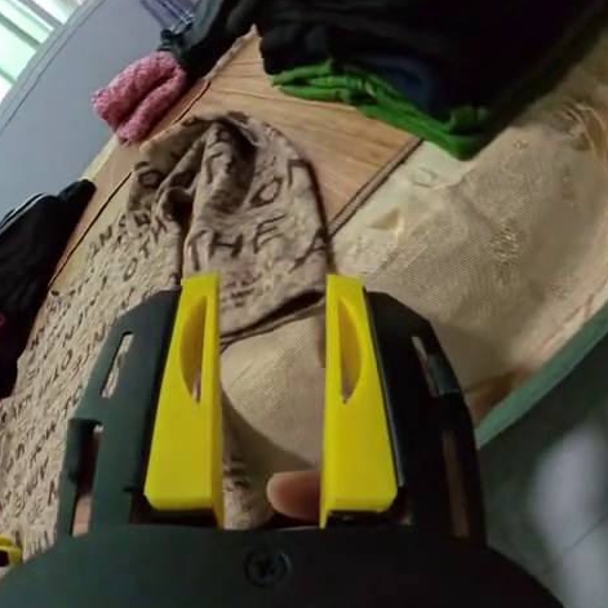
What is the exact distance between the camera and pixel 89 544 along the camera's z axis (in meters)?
0.045

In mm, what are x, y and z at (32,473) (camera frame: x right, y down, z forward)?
(-482, 314, 493)

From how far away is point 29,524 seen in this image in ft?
1.409

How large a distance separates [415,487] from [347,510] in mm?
14

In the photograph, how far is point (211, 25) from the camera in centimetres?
77.5

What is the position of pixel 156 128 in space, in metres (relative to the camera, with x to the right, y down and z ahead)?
(-0.420, -0.512, 0.918)

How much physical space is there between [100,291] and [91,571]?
0.650 meters

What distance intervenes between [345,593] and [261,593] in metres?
0.012

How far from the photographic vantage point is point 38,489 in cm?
45.6

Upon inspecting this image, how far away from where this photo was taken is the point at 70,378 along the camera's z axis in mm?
530

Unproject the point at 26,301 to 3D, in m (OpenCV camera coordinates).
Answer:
(-0.824, -0.003, 0.875)

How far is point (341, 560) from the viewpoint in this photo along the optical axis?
0.155ft

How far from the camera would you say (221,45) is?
831 mm

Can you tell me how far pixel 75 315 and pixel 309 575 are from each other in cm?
74.7

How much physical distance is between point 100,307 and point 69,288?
0.284 metres

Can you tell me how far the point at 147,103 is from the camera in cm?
90.7

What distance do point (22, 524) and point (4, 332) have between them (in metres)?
0.615

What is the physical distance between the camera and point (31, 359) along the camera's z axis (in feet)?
2.328
